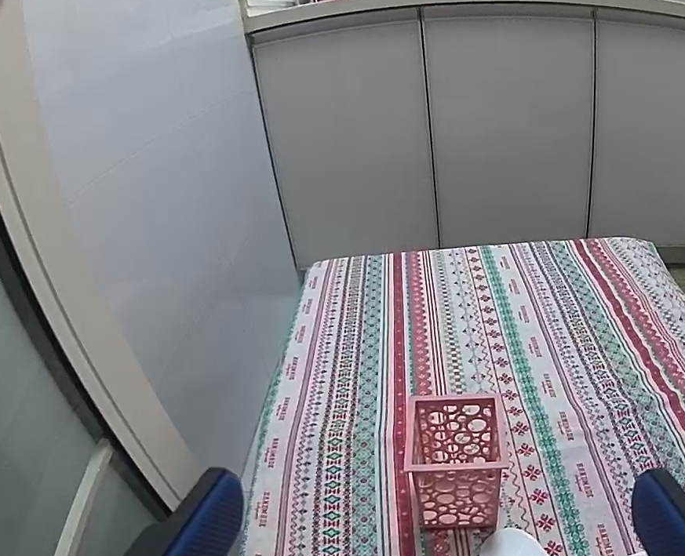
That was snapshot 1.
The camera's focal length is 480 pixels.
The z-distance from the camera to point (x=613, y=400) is 17.5 in.
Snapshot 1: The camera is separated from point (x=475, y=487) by 12.7 in.
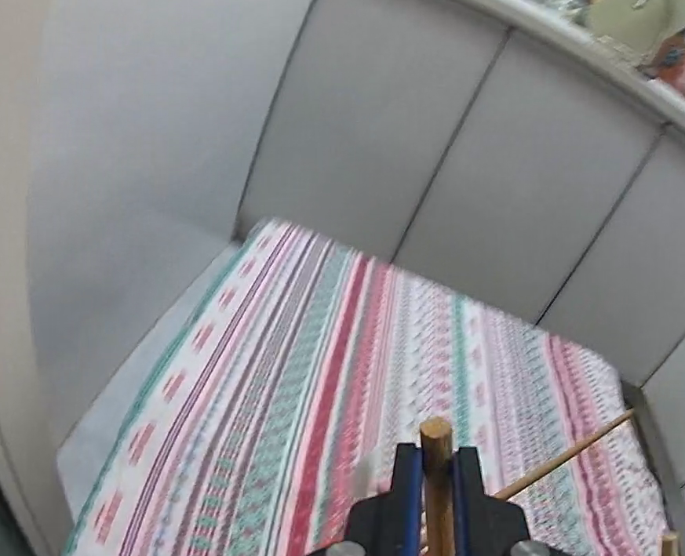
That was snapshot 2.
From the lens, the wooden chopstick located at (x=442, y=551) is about 4.6 in away.
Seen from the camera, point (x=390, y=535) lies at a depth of 3.1 in.
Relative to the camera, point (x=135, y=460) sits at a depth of 12.2 in.
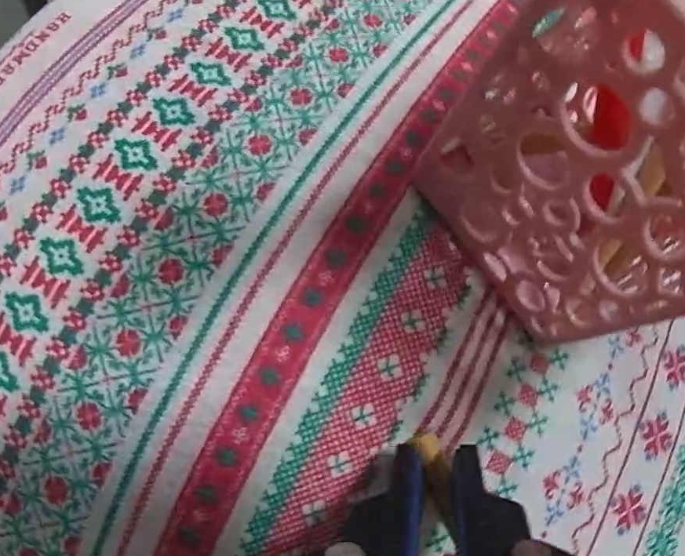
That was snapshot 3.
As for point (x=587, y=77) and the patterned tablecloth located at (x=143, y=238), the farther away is the patterned tablecloth located at (x=143, y=238).
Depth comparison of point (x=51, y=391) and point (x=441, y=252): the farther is point (x=441, y=252).
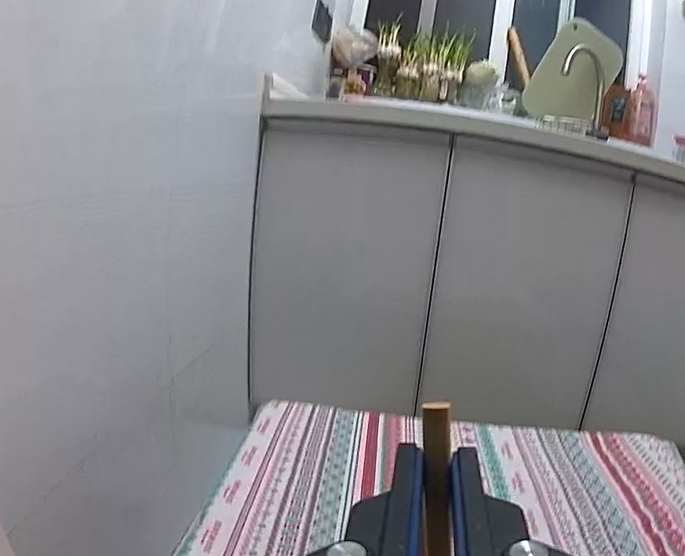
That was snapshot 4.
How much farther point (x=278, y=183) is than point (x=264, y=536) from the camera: 24.7 in.
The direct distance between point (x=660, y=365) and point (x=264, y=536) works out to 36.7 in.
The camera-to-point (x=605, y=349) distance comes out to 36.1 in.
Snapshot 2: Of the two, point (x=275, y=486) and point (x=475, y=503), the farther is point (x=275, y=486).
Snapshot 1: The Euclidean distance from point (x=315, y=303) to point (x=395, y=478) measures 13.8 in.
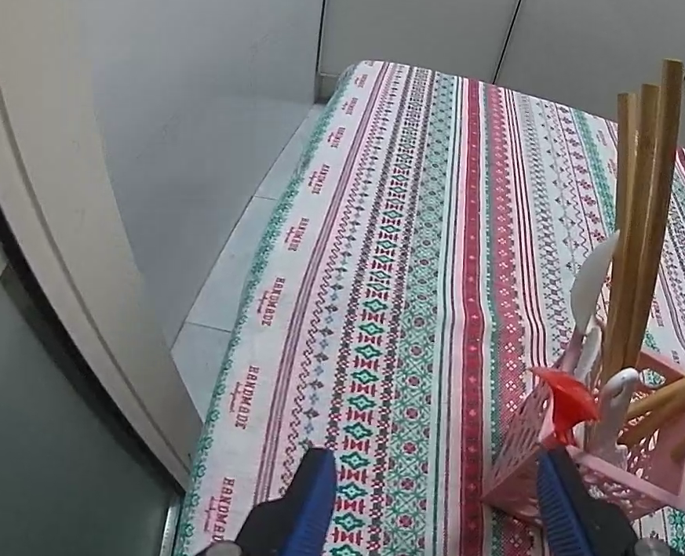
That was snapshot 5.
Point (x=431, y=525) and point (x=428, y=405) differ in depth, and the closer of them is point (x=431, y=525).
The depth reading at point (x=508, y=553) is 9.6 in.
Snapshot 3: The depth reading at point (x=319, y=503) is 4.8 in.
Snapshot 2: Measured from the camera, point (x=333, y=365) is 18.8 in away.
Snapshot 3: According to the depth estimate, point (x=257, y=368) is 5.1 in from the camera.
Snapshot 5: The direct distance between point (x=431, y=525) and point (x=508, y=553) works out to 2.0 in.
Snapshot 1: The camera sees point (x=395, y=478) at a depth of 16.5 in.
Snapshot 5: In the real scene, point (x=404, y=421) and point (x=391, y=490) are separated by 1.9 in, point to point.
